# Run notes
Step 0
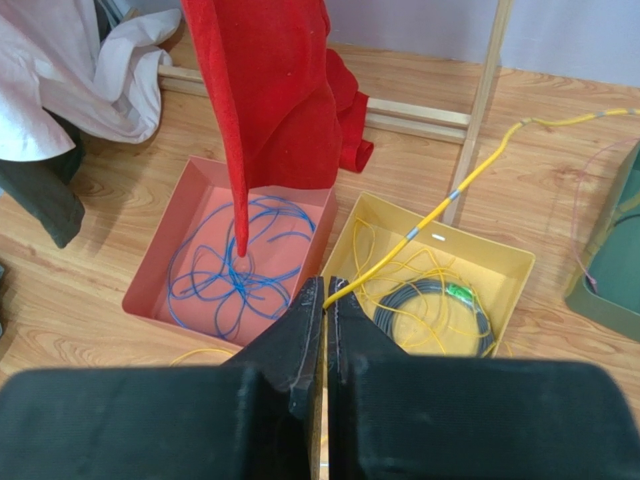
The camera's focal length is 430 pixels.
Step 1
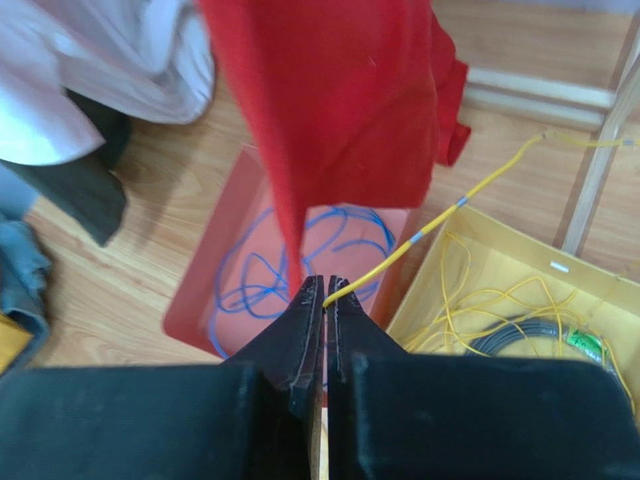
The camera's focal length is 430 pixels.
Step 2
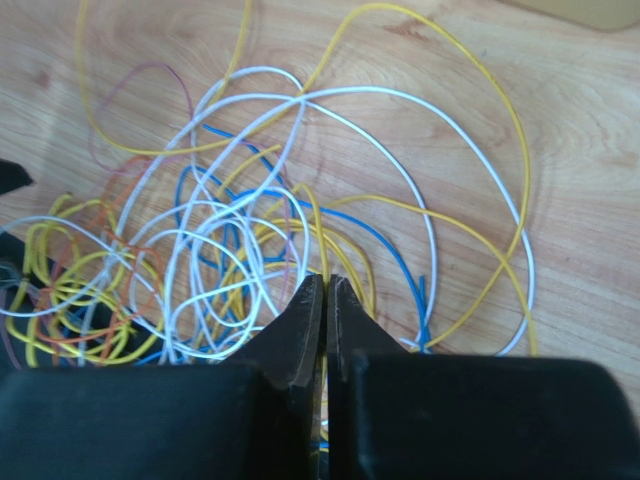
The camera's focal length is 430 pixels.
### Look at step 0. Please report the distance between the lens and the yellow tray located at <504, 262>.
43.5 cm.

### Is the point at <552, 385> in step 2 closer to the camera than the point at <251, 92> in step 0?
Yes.

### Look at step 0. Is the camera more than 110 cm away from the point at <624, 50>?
No.

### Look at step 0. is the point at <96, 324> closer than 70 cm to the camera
Yes.

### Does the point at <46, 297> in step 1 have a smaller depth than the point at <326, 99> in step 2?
No.

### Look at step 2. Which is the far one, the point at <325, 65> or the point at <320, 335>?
The point at <325, 65>.

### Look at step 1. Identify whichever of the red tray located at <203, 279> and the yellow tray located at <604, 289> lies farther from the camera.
The red tray.

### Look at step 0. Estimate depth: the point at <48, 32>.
54.1 cm.

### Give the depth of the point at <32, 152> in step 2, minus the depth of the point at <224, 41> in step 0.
8.6 cm.

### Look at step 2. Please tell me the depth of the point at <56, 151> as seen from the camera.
30.0 cm.

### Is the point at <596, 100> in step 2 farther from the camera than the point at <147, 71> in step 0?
No.

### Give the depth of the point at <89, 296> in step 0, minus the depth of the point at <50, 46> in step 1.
20.9 cm.

